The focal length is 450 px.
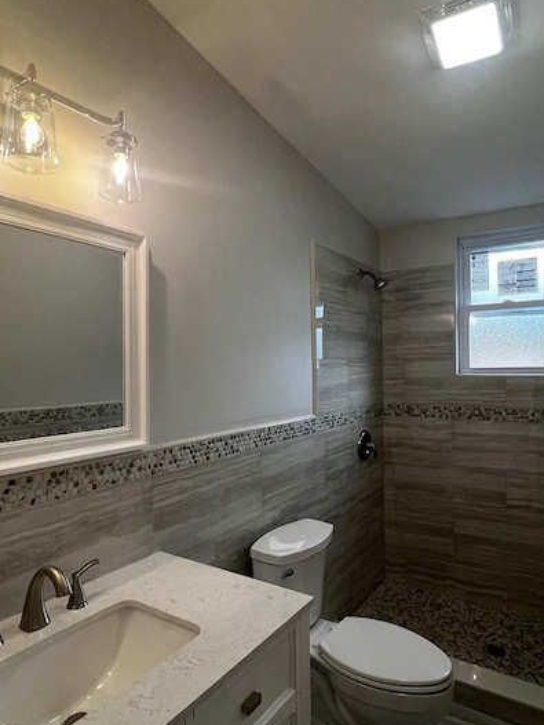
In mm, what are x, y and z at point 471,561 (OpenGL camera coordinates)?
(1217, -1221, -2734)

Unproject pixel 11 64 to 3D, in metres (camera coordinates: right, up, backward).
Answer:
(-0.60, 0.68, -1.04)

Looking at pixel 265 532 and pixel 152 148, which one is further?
pixel 265 532

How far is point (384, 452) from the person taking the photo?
2.99m

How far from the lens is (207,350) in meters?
1.55

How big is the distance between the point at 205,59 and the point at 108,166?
701 mm

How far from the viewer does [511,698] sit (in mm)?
1824

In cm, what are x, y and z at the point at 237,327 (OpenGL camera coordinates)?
(-13, 13, -169)

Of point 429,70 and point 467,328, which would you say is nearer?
point 429,70

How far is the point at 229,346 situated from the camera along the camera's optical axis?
64.8 inches

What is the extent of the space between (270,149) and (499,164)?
1.12m

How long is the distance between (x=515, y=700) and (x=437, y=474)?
124 centimetres

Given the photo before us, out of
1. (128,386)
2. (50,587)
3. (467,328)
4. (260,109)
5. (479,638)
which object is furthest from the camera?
(467,328)

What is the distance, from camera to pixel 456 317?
2.86 m

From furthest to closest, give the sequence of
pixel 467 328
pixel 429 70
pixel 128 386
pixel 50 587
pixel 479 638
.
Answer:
pixel 467 328
pixel 479 638
pixel 429 70
pixel 128 386
pixel 50 587

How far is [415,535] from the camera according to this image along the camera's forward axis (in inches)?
114

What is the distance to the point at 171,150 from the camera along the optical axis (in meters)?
1.44

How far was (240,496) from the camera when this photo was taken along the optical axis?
1658 mm

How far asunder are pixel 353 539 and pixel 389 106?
2.13 m

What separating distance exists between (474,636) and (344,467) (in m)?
1.09

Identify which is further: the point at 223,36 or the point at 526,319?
the point at 526,319

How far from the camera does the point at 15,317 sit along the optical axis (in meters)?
1.06

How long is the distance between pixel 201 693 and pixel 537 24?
6.27 feet
